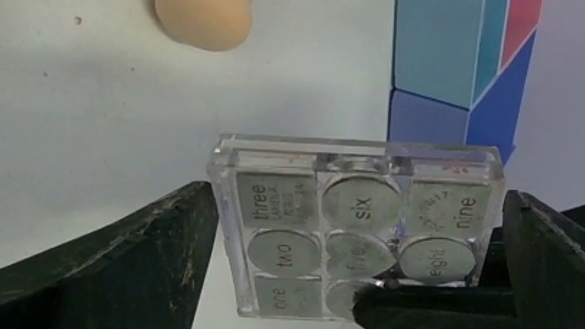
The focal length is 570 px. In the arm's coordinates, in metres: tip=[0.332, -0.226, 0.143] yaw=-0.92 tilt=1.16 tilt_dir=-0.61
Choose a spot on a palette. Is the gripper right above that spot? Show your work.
Palette: pixel (329, 219)
Going straight down, the gripper lands at: (26, 95)
Offset right in the image ≈ -0.009 m (measured in the arm's xy plane; from this camera angle, the point appears right of the landing spot)
Offset up in the image ≈ 0.000 m
Image right, in the arm's axes = (cos(yaw), sin(yaw)) = (cos(-0.92), sin(-0.92)) = (0.606, -0.796)
Image up, in the arm's axes = (-sin(yaw), cos(yaw)) = (0.796, 0.606)
Move = offset right × image right + offset up × image up = -0.009 × (0.606, -0.796) + 0.000 × (0.796, 0.606) = (-0.005, 0.007) m
New position = tip + move = (0.332, -0.226) + (-0.005, 0.007) = (0.327, -0.219) m
Length of the move = √((-0.005)² + 0.007²) = 0.009 m
Lined up (within 0.02 m)? 0.009 < 0.02, so yes
